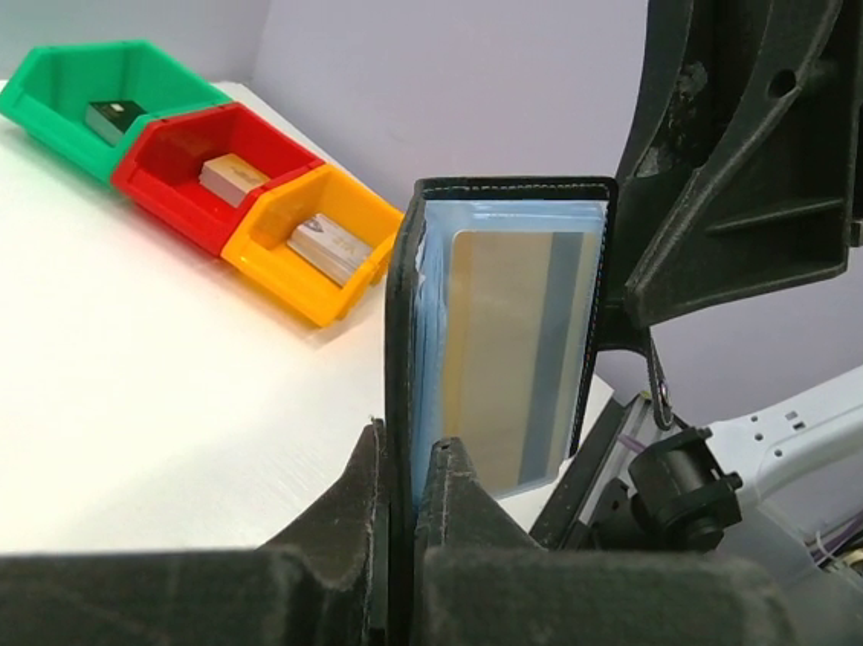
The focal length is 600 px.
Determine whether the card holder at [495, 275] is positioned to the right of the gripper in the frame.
yes
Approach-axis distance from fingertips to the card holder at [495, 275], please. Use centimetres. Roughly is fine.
5 centimetres
